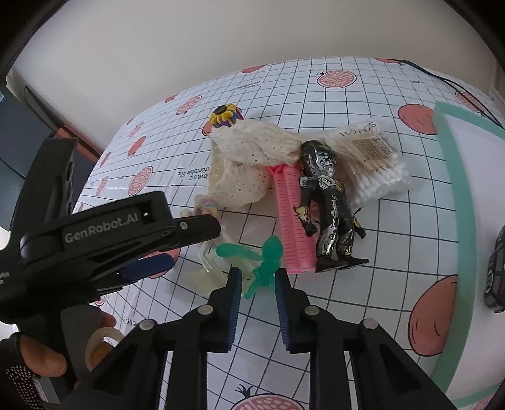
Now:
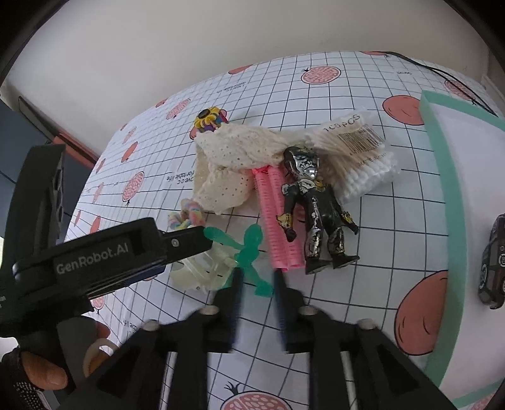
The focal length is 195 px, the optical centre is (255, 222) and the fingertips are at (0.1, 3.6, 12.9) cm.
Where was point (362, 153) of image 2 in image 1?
[375, 161]
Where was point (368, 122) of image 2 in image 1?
[383, 130]
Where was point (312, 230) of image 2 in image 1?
[330, 228]
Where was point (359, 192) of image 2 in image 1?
[368, 198]
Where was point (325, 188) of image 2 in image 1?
[342, 188]
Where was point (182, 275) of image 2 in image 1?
[199, 275]
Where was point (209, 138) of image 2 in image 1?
[224, 133]
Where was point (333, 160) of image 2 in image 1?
[346, 165]
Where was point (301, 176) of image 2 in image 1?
[320, 172]
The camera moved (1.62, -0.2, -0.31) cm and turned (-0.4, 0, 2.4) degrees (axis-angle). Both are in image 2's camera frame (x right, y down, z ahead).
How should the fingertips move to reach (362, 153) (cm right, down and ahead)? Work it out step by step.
Match in image 1: (375, 161)
Lens distortion: too large to triangulate
Depth by eye ~ 12.3 cm
Right of the camera ~ 8.0 cm
Down from the camera ~ -5.2 cm
From the fingertips = (right, down, depth) - fingertips = (8.0, -5.2, 12.3) - (0.1, 3.6, 12.9) = (7.9, -8.8, -0.6) cm
Is that point where the fingertips would close? no
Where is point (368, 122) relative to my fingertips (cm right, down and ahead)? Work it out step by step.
Match in image 1: (383, 130)
Lens distortion: too large to triangulate
Depth by eye ~ 13.1 cm
Right of the camera ~ 9.7 cm
Down from the camera ~ -8.6 cm
From the fingertips = (right, down, depth) - fingertips = (9.7, -8.6, 13.1) - (0.1, 3.6, 12.9) = (9.6, -12.2, 0.2) cm
Is that point where the fingertips would close? no
